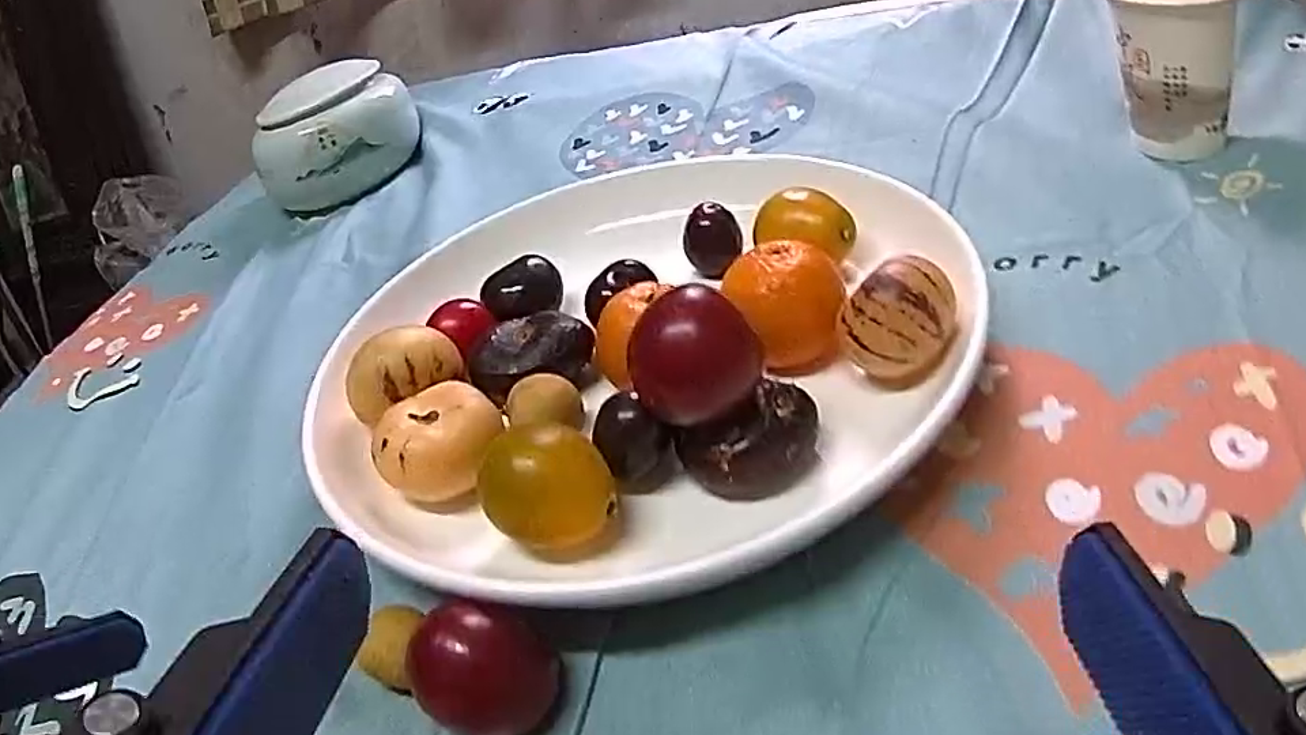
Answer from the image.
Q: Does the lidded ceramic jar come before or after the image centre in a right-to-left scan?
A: after
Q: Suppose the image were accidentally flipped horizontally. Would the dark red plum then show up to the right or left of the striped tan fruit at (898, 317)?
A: right
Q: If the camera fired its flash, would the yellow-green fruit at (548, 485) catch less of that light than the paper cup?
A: no
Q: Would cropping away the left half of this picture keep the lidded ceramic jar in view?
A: no
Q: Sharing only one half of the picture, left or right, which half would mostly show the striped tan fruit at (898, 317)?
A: right
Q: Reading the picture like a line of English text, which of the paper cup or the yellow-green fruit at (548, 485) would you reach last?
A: the paper cup
